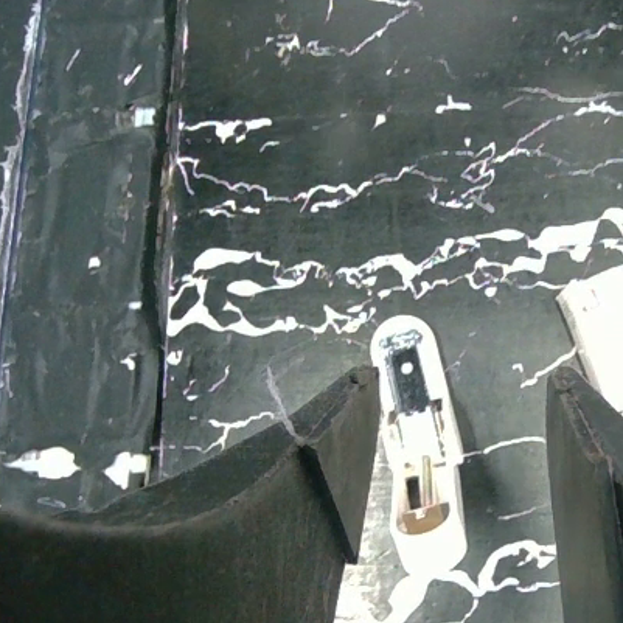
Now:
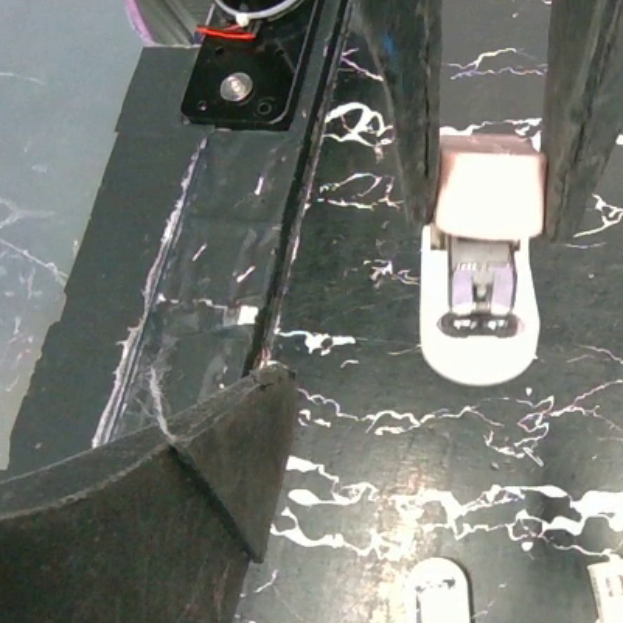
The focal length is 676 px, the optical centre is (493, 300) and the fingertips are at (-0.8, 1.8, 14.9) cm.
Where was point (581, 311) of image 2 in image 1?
[510, 55]
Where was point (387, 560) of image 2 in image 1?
[346, 332]
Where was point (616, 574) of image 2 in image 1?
[587, 288]
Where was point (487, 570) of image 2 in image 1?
[453, 323]
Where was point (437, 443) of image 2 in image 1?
[379, 210]
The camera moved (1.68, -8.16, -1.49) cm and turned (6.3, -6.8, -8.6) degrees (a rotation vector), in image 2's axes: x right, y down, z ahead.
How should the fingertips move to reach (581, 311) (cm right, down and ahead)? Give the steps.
In image 1: (510, 55)
Lens distortion: small
Without the rotation = (510, 55) rotated by (-6.3, 6.8, 8.6) degrees = (619, 144)
Shift in y = 144 - 311 = -167 px
Pixels from centre = 144 - 300 = -156 px
Depth = (focal length * move down - pixels from centre * move ahead) / shift = (676 * (-8.16) - (-156) * (-1.49)) / (-167) = (-5516.16 - 232.44) / (-167) = -5748.6 / (-167) = 34.4 cm
Right of the camera = (x - centre x) * depth / focal length = (581 - 493) * 34.4 / 676 = 4.5 cm
Down from the camera = (y - centre y) * depth / focal length = (311 - 300) * 34.4 / 676 = 0.6 cm
From the fingertips = (right, down, depth) - fingertips = (4.5, 0.6, 34.4) - (-0.8, 1.8, 14.9) = (5.3, -1.2, 19.5) cm
Between the fingers? no
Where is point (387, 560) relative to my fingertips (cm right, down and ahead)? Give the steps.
In image 1: (346, 332)
Lens distortion: small
Without the rotation = (346, 332) rotated by (-6.3, 6.8, 8.6) degrees = (418, 389)
Shift in y = 389 - 560 = -171 px
Pixels from centre = 389 - 300 = 89 px
Depth = (focal length * move down - pixels from centre * move ahead) / shift = (676 * (-8.16) - 89 * (-1.49)) / (-171) = (-5516.16 - (-132.61)) / (-171) = -5383.55 / (-171) = 31.5 cm
Right of the camera = (x - centre x) * depth / focal length = (387 - 493) * 31.5 / 676 = -4.9 cm
Down from the camera = (y - centre y) * depth / focal length = (560 - 300) * 31.5 / 676 = 12.1 cm
From the fingertips = (right, down, depth) - fingertips = (-4.9, 12.1, 31.5) - (-0.8, 1.8, 14.9) = (-4.1, 10.3, 16.6) cm
Between the fingers? no
